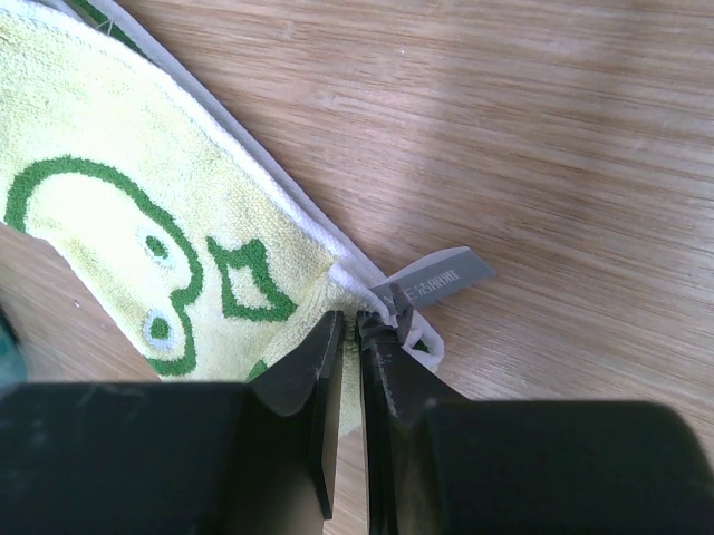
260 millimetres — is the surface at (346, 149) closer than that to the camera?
yes
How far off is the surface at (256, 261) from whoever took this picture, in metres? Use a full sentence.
The distance from the camera to the surface at (256, 261) is 0.160 metres.
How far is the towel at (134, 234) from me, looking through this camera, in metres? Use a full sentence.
In camera coordinates, the towel at (134, 234) has a depth of 0.186 metres.
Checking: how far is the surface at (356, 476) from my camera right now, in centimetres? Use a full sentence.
The estimated depth of the surface at (356, 476) from the camera is 21.2 centimetres.
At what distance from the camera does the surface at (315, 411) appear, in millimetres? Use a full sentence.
In camera coordinates, the surface at (315, 411) has a depth of 80 millimetres.
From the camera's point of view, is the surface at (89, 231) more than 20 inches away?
no
